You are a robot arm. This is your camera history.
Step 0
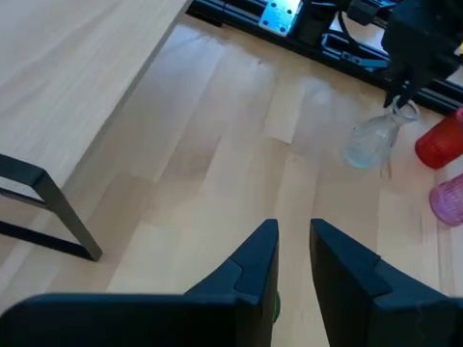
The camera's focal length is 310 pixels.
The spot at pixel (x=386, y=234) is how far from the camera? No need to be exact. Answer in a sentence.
That's 395 mm.
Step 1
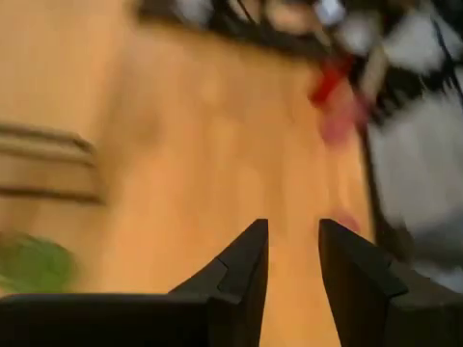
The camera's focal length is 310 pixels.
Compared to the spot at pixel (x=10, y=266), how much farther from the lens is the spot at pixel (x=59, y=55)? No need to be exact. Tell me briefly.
91 mm more distance.
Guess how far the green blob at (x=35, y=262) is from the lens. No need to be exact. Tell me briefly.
348 mm from the camera.
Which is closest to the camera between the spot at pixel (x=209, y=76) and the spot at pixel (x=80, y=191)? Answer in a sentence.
The spot at pixel (x=80, y=191) is nearer the lens.
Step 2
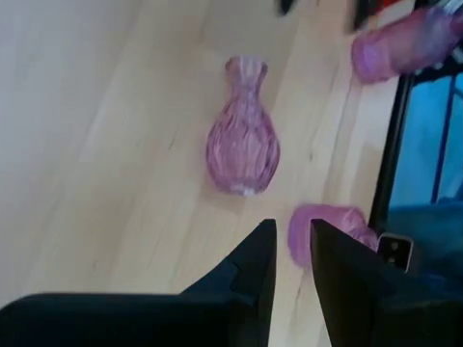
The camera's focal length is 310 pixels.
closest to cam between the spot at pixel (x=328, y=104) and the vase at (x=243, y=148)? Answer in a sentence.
I'd say the vase at (x=243, y=148).
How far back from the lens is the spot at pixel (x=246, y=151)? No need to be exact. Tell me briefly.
247 mm from the camera.
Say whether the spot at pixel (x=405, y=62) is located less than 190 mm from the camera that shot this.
no
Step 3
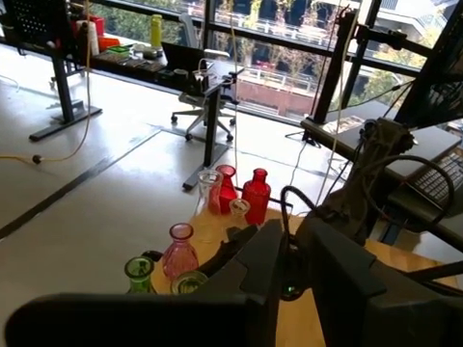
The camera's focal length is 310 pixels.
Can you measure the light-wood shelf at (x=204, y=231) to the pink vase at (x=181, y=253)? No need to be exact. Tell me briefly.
Roughly 134 mm in a straight line.
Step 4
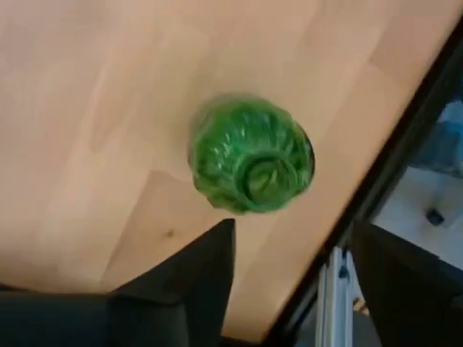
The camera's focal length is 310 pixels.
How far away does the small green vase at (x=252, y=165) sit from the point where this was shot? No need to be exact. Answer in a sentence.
It's roughly 147 mm from the lens.
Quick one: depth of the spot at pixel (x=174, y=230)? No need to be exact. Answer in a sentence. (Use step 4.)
I'd say 216 mm.
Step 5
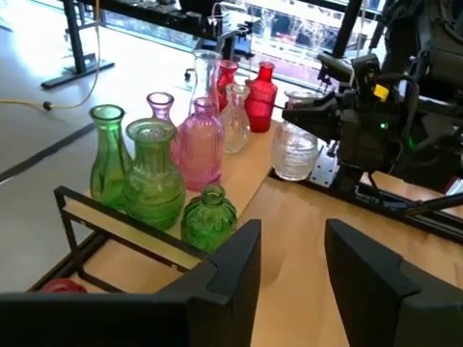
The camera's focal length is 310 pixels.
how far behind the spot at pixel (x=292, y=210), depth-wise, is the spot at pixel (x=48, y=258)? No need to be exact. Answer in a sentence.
The spot at pixel (x=48, y=258) is farther by 820 mm.
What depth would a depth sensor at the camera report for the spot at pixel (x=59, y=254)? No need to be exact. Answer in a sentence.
Its depth is about 1509 mm.
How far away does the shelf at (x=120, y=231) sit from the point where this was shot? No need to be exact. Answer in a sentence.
The depth is 378 mm.
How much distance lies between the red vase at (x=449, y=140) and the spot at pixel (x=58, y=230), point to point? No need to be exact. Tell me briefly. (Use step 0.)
Around 509 mm.
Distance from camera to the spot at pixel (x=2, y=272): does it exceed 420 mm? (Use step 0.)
no
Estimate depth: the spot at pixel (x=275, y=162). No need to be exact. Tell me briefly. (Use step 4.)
Maybe 148 mm.
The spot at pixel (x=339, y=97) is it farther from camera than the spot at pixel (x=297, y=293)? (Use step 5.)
no
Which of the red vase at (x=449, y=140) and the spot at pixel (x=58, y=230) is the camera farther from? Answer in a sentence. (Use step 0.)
My answer is the red vase at (x=449, y=140).
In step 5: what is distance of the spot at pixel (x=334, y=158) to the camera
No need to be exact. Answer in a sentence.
I'd estimate 805 mm.
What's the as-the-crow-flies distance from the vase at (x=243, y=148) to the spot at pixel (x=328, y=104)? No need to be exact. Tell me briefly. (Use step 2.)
Around 158 mm, point to point.
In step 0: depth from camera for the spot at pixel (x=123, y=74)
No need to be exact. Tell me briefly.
Roughly 247 mm.
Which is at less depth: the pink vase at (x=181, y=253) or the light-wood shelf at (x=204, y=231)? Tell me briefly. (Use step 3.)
The pink vase, I think.
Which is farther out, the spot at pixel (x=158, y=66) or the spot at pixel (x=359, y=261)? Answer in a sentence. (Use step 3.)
The spot at pixel (x=158, y=66) sits farther back.
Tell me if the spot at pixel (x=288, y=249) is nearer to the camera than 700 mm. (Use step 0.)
yes
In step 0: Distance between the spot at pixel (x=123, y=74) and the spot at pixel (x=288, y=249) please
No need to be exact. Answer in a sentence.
I get 250 mm.
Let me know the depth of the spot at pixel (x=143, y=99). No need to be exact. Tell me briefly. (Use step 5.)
About 2816 mm.
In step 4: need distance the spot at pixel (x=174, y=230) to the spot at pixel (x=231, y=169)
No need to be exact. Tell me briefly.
About 87 mm, straight-line.
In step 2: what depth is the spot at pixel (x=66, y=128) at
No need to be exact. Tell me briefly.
226 mm, roughly.
